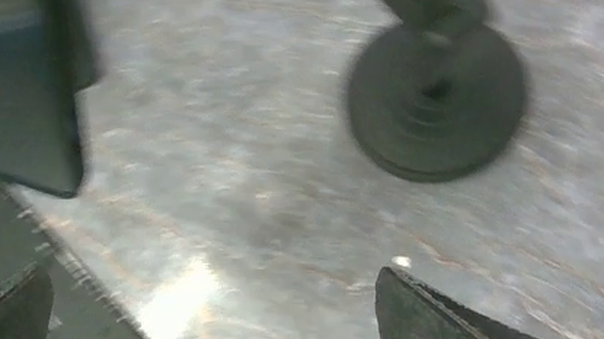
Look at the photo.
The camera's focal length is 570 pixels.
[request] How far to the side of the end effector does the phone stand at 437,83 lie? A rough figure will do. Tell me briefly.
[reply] Best guess: 14 centimeters to the right.
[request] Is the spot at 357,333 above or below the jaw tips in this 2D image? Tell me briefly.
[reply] The spot at 357,333 appears below the jaw tips in the 2D image.
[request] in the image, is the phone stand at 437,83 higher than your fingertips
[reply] Yes.
